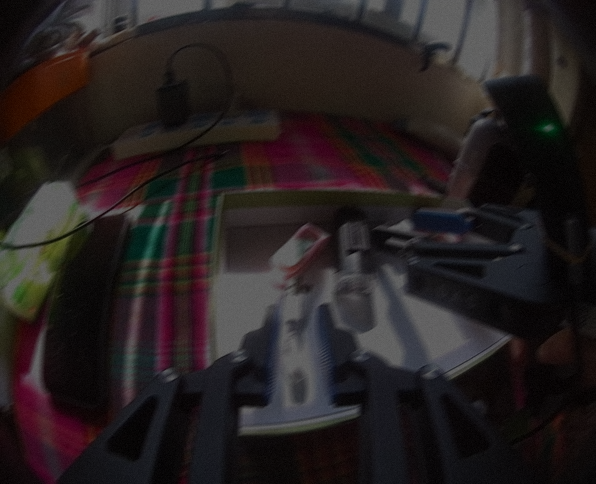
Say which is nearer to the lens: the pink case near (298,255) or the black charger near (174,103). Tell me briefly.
Going with the pink case.
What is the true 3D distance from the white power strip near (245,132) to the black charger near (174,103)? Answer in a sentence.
It comes to 11.6 cm.
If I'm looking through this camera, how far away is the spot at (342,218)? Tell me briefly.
Close to 17.3 cm.
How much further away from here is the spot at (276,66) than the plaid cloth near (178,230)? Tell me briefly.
Roughly 13.8 cm.
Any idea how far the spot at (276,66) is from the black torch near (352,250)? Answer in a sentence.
I'd say 37.6 cm.
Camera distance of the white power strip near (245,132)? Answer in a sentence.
That's 27.0 cm.
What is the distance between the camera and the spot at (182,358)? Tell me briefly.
Approximately 11.4 cm.
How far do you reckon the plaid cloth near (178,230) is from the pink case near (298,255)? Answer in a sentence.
That's roughly 10.5 cm.
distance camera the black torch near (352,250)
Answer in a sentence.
I'd say 15.1 cm.
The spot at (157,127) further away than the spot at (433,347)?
Yes.
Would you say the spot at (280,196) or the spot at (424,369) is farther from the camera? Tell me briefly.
Farther: the spot at (280,196)
